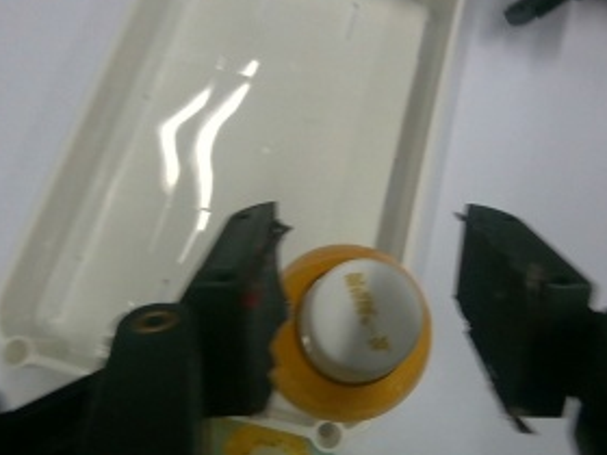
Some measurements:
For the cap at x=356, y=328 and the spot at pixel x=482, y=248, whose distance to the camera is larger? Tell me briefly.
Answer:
The cap at x=356, y=328 is further.
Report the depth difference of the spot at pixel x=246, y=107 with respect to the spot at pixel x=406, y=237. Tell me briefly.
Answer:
Just about 2.0 inches.
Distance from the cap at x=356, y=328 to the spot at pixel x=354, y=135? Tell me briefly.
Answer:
My estimate is 8.7 inches.
